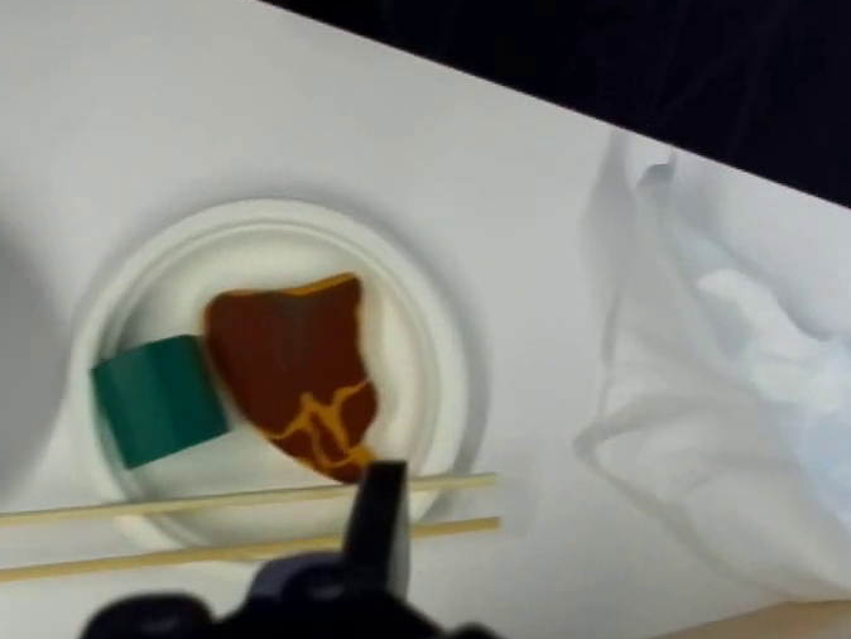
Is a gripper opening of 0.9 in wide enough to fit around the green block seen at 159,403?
no
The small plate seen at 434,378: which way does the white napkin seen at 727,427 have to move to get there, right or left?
left
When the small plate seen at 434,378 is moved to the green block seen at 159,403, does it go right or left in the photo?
left
